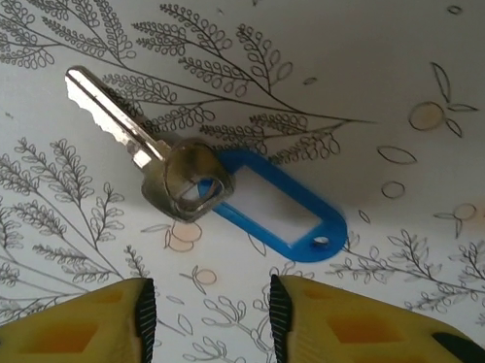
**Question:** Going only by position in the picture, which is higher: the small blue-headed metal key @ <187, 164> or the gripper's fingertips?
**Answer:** The small blue-headed metal key @ <187, 164>

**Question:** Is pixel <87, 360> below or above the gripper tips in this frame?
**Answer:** Below

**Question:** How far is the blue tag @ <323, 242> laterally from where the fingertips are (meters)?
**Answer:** 0.034 m right

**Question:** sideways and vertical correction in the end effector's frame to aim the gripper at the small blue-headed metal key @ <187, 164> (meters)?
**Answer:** 0.007 m left, then 0.025 m up

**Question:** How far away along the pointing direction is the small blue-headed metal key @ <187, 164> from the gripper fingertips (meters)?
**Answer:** Around 0.021 m

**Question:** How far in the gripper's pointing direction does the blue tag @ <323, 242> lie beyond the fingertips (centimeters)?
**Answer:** Around 2.2 cm

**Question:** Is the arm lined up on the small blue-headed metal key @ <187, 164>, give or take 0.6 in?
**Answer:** Nope

